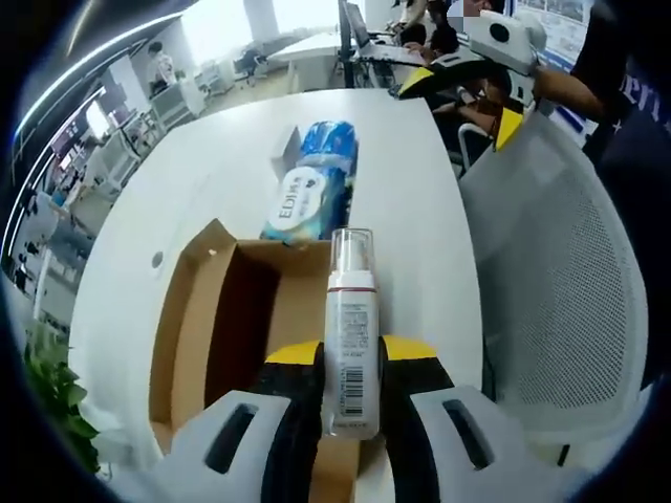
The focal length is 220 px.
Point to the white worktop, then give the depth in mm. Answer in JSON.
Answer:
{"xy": [419, 178], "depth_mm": 385}

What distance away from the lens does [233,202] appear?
0.402 m

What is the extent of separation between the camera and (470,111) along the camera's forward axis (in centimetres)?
66.8

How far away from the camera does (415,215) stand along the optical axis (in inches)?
13.50

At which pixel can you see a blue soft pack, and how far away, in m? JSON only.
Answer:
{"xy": [312, 194], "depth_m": 0.294}

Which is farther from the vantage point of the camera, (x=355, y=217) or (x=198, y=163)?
(x=198, y=163)

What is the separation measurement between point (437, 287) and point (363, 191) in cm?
20.4

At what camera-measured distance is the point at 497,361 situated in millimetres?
207

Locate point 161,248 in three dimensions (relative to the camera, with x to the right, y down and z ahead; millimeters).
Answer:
(-399, 13, 363)

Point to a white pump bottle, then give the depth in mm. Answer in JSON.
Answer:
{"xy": [350, 335], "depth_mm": 102}

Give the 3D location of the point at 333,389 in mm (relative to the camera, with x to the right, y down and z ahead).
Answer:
(-5, 69, 89)

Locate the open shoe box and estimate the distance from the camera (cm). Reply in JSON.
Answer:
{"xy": [210, 325], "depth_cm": 19.0}

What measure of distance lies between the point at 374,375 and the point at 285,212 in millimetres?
242

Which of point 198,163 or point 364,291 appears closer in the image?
point 364,291

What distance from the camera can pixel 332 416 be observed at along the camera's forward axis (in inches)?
3.23

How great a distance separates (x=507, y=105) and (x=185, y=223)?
58.2 centimetres

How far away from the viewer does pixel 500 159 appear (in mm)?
279

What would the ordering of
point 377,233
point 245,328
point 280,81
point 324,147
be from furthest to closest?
point 280,81 → point 324,147 → point 377,233 → point 245,328

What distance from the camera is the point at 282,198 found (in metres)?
0.301

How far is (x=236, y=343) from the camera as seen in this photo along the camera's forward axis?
0.216m

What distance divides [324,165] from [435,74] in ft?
0.759
